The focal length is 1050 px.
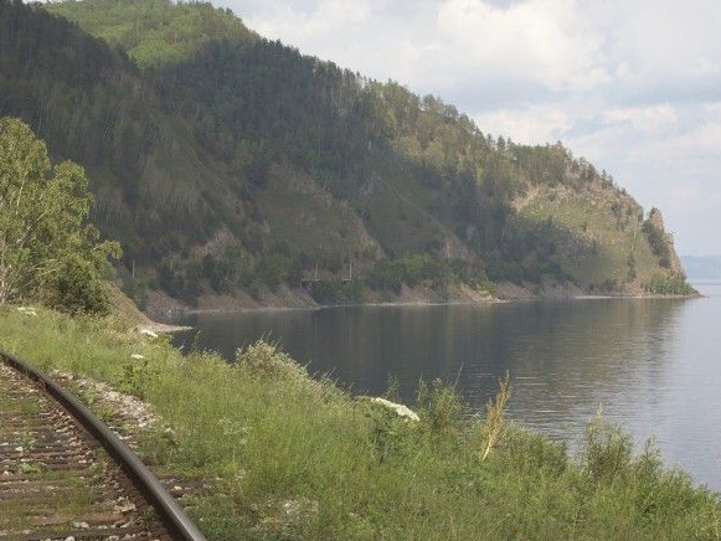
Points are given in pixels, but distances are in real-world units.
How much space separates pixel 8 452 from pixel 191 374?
8.29m

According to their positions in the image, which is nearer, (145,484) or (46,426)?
(145,484)

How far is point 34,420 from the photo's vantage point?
15.1m

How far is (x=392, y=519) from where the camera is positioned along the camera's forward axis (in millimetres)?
9204

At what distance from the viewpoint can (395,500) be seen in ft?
32.8

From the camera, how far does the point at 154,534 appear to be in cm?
837

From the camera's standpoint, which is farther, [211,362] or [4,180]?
[4,180]

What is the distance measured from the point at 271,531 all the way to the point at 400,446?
451 cm

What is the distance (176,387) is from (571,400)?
5877 cm

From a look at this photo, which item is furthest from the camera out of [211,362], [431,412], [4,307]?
[4,307]

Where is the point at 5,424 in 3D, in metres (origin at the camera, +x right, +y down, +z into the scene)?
(-4.84, 2.10, 14.55)

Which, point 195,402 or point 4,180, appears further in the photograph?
point 4,180

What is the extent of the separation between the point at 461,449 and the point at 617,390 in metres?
67.1

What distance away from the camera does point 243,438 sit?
1206cm

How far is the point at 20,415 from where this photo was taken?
1557 cm

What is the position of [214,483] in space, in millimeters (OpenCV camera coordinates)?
(-1460, 2120, 10639)

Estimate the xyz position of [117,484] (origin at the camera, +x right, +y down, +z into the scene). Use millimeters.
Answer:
(-2360, 2073, 10366)

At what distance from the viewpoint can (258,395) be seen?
698 inches

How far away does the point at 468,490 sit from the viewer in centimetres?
1162

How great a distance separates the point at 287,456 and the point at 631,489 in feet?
22.7

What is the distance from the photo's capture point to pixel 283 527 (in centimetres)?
885

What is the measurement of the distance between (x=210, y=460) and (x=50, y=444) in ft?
8.56

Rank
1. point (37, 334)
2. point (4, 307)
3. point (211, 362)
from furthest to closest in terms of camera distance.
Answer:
point (4, 307), point (37, 334), point (211, 362)
